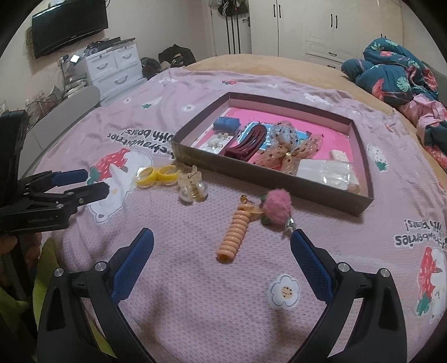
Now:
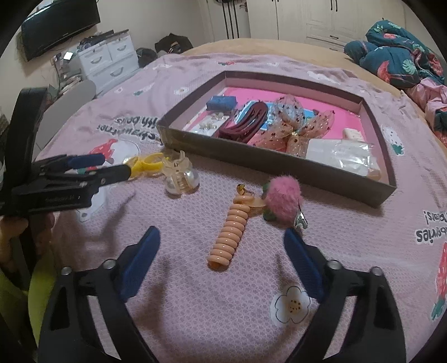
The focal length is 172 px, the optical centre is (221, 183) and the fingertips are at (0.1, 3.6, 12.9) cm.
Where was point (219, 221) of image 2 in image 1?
[225, 223]
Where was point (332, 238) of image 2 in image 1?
[317, 240]
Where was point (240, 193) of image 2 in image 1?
[243, 202]
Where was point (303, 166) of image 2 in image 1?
[294, 181]
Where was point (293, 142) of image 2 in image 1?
[287, 162]
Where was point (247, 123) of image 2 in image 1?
[249, 143]
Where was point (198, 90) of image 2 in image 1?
[205, 110]
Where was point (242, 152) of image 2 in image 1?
[244, 169]
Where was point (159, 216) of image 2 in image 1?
[175, 219]
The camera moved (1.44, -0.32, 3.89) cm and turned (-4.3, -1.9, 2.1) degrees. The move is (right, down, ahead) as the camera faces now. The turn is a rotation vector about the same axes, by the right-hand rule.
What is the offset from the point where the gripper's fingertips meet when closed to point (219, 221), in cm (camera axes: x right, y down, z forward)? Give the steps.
Match in image 1: (225, 223)
Lens distortion: small
Corrected for the turn = (225, 223) rotated by (4.3, 1.9, -2.1) degrees = (232, 209)
Parallax in x = 232 − 219 = 13 px
Pixels from centre = 232 − 221 = 11 px
Depth = (focal length × move right − pixels from centre × move ahead) / parallax = (172 × 1.44 − 11 × 3.89) / 13 = (247.68 − 42.79) / 13 = 204.89 / 13 = 15.8 cm
Right of the camera = (x − centre x) × depth / focal length = (219 − 221) × 15.8 / 172 = -0.2 cm
Down from the camera = (y − centre y) × depth / focal length = (221 − 183) × 15.8 / 172 = 3.5 cm
Offset = (right, down, depth) − fingertips = (-0.2, 3.5, 15.8) − (0.1, 3.6, 12.9) = (-0.3, -0.1, 2.9) cm
Would the fingertips close on that exact spot? no
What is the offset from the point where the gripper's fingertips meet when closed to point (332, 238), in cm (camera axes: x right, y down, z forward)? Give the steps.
Match in image 1: (317, 240)
Lens distortion: too large to triangulate
Depth by eye ≈ 12.9 cm
Right of the camera ≈ 10.3 cm
Down from the camera ≈ 5.1 cm
Offset = (right, down, depth) − fingertips = (10.3, 5.1, 12.9) − (0.1, 3.6, 12.9) = (10.2, 1.5, 0.0) cm
Would the fingertips close on that exact spot? no
